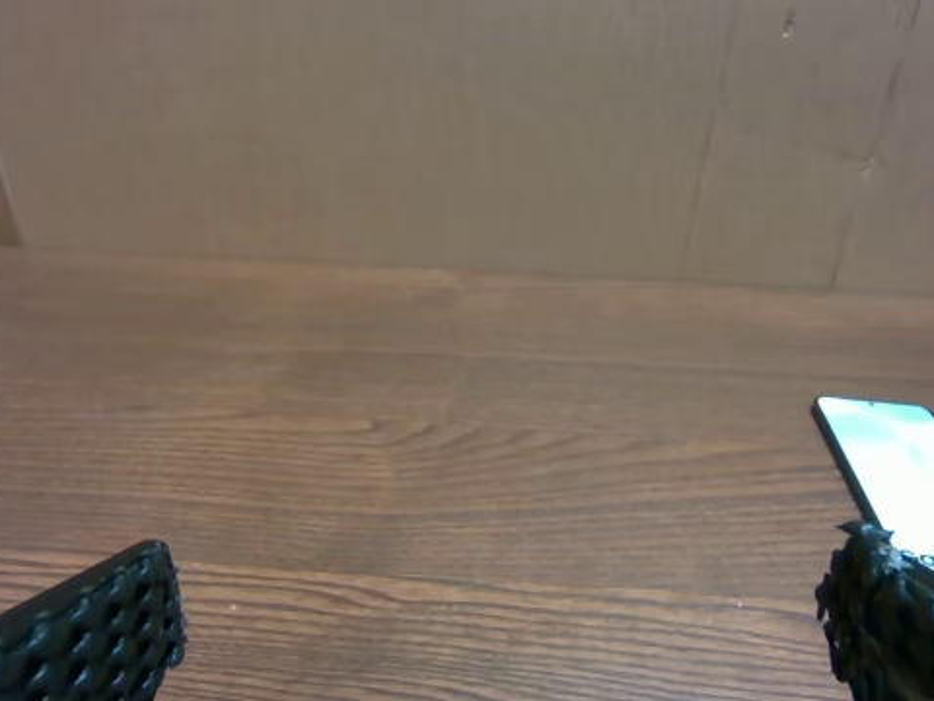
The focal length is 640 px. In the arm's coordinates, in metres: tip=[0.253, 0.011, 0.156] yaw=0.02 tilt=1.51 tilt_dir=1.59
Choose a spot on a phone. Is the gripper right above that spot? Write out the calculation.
Phone: at (923, 493)
Where the gripper would land: below the image
Error right in the image ≈ 0.252 m
Error up in the image ≈ 0.201 m
Image right, in the arm's axes = (cos(yaw), sin(yaw)) = (cos(0.02), sin(0.02)) = (1.000, 0.020)
Image up, in the arm's axes = (-sin(yaw), cos(yaw)) = (-0.020, 1.000)
Move = error right · image right + error up · image up = 0.252 · (1.000, 0.020) + 0.201 · (-0.020, 1.000) = (0.248, 0.206) m
Target = tip + move = (0.253, 0.011) + (0.248, 0.206) = (0.501, 0.217) m
Distance to move = √(0.248² + 0.206²) = 0.322 m
Lined up (within 0.02 m)? 0.322 ≥ 0.02, so no
